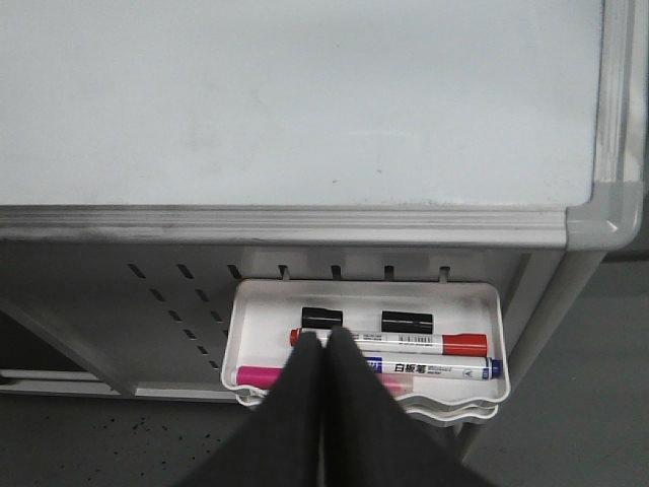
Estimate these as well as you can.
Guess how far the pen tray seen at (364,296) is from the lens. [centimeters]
The pen tray seen at (364,296) sits about 39.8 cm away.
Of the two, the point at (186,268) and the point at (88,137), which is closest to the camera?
That's the point at (88,137).
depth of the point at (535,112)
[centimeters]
Roughly 22.3 cm.
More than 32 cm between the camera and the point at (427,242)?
no
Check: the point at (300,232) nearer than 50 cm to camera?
yes
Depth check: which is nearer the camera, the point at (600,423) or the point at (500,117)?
That's the point at (500,117).
